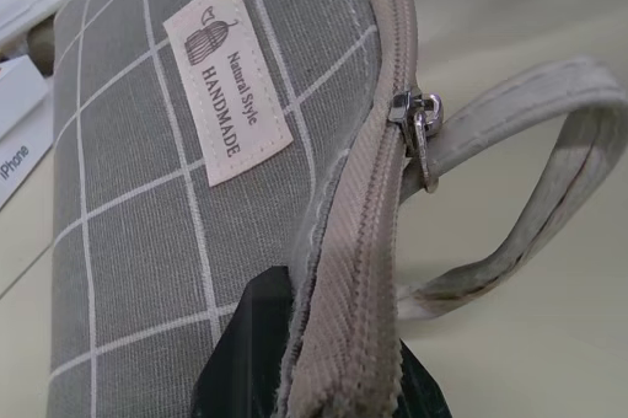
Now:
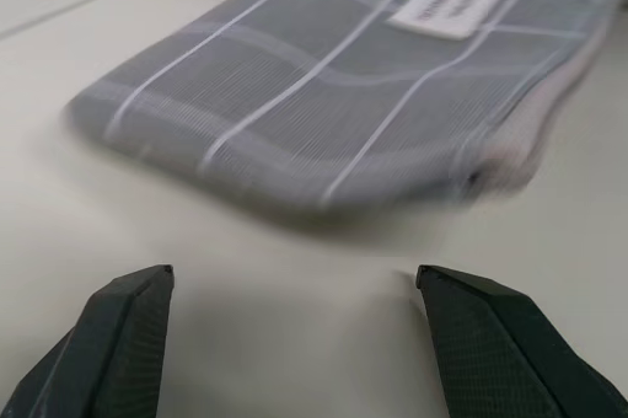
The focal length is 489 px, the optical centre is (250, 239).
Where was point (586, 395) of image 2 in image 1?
on the gripper
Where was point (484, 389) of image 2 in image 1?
on the gripper
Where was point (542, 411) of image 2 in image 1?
on the gripper
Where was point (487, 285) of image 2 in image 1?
on the gripper
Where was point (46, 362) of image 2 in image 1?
on the gripper
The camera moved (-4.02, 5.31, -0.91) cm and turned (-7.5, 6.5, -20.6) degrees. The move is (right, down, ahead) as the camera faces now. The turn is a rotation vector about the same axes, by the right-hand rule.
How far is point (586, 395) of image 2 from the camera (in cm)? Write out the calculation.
In image 1: it moves with the camera, so can't triangulate
Estimated depth ≈ 5.9 cm
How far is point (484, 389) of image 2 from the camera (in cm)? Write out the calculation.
In image 1: it moves with the camera, so can't triangulate
Estimated depth ≈ 7.4 cm
